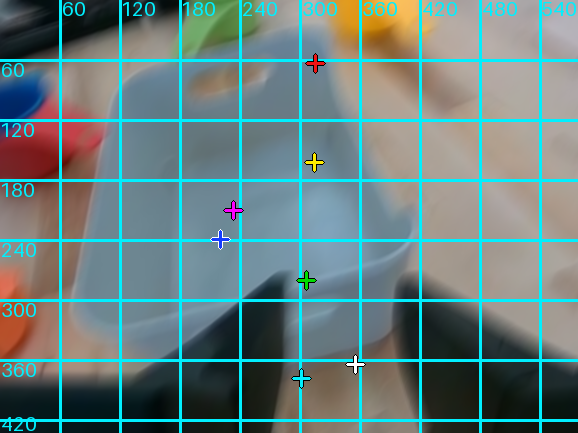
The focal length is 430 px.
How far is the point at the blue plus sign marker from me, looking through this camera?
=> 0.283 m
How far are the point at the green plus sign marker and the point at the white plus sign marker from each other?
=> 0.057 m
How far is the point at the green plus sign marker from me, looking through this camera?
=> 0.248 m
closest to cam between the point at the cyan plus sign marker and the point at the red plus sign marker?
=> the point at the cyan plus sign marker
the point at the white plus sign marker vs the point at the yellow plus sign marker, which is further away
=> the point at the yellow plus sign marker
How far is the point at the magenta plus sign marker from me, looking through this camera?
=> 0.298 m
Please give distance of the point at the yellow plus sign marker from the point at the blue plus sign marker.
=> 0.090 m
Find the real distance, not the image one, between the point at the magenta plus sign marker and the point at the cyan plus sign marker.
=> 0.129 m
